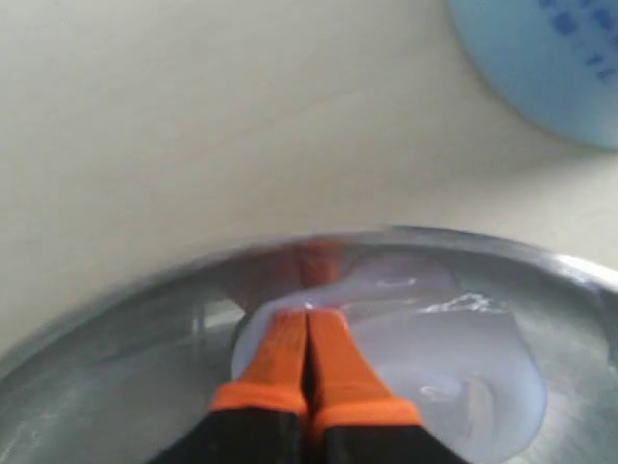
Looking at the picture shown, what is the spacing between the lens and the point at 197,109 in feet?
0.397

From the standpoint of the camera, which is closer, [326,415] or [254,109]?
[326,415]

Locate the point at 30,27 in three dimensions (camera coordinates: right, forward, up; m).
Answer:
(-0.064, 0.117, 0.047)

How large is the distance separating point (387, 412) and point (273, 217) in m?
0.058

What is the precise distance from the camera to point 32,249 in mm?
123

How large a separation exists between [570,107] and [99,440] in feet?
0.420

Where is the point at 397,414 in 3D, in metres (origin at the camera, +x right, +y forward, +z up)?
(0.013, 0.079, -0.027)

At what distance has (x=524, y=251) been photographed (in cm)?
11.6

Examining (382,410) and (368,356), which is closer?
(382,410)

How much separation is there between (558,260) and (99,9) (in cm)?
12.0

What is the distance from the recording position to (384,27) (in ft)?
0.396

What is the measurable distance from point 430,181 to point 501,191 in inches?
0.69

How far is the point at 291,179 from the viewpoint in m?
0.123

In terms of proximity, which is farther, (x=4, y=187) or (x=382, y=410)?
(x=4, y=187)

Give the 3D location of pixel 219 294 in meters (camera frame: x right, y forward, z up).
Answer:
(-0.021, 0.120, -0.015)

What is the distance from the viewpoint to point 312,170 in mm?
123

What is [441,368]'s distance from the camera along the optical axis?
12.6cm

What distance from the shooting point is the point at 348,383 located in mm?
87

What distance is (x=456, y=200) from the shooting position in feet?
0.409

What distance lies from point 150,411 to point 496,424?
85mm

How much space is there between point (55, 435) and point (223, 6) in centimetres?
10.8
